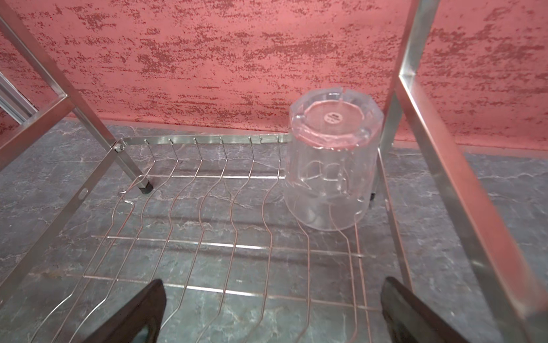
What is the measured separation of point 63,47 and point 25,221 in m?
0.279

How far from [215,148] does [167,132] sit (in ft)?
0.371

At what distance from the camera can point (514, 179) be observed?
27.6 cm

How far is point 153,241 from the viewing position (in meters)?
0.273

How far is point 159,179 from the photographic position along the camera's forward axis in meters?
0.338

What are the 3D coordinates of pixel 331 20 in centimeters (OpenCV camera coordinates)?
(6.7, -16.6, 25.7)

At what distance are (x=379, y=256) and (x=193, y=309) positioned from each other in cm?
19.8

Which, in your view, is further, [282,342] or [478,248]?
[282,342]

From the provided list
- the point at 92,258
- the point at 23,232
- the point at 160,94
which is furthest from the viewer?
the point at 160,94

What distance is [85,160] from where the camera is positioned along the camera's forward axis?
0.384 m

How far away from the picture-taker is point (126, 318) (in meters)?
0.072

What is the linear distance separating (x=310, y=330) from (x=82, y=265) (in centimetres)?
27.1

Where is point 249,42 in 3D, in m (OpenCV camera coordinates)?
(-0.033, -0.164, 0.296)

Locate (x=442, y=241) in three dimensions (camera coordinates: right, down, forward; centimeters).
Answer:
(17.9, 7.0, 24.0)

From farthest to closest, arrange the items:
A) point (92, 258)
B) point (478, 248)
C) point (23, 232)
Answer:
point (23, 232) > point (92, 258) > point (478, 248)

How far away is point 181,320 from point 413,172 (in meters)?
0.319

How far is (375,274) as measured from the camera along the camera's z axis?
0.227 meters

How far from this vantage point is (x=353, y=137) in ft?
0.485

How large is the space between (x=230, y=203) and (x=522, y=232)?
1.067 ft

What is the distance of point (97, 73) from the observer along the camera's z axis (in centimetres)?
40.0

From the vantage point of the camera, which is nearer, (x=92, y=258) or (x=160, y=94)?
(x=92, y=258)

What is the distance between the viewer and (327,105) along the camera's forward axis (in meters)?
0.167

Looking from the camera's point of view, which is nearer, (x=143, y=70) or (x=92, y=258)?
(x=92, y=258)
